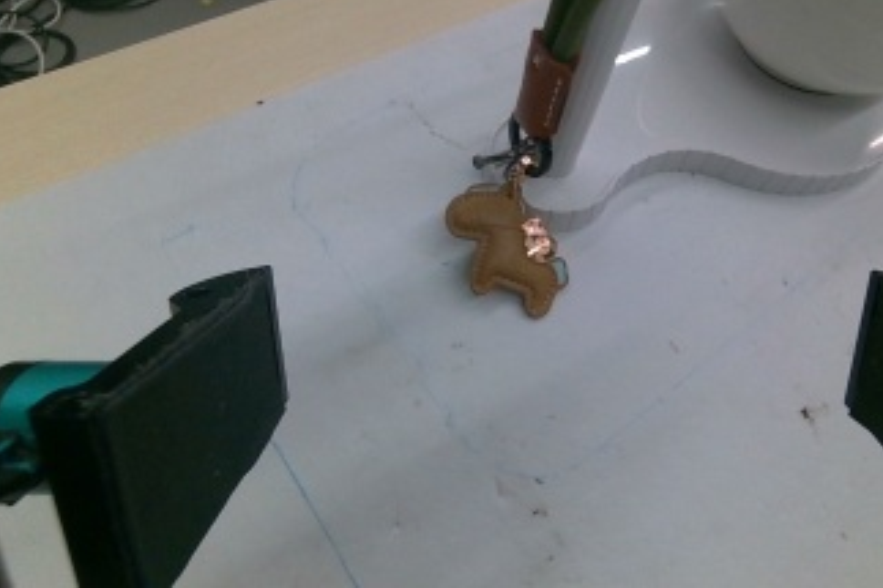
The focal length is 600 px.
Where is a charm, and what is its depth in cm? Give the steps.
Pixel: (520, 266)
Opposite edges: (486, 187), (531, 316)
Size in the image = sqrt((531 - 486)^2 + (316 - 187)^2) = 137 px
True size: about 5.5 cm
Distance = focal length * true size / size in the image = 600 * 5.5 / 137 = 24.1 cm
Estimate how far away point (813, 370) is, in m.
0.245
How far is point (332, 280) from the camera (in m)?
0.235
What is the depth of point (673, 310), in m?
0.249
